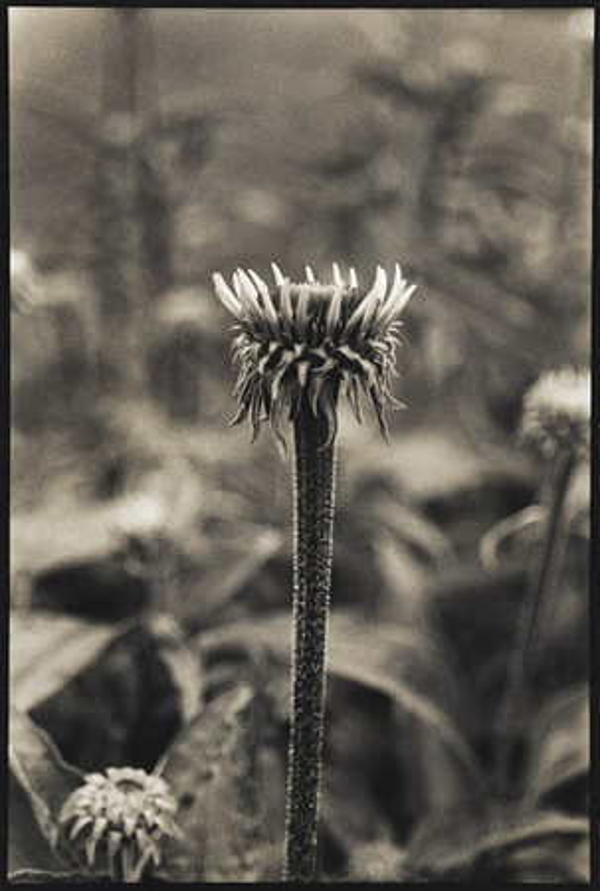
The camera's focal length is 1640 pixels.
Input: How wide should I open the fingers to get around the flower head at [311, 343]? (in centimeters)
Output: 3.9
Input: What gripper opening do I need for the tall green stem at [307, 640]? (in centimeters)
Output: 0.7
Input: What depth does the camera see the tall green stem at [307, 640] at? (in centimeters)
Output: 38.6
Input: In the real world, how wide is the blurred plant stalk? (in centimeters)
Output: 0.8
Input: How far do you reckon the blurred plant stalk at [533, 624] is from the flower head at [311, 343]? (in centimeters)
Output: 13.5
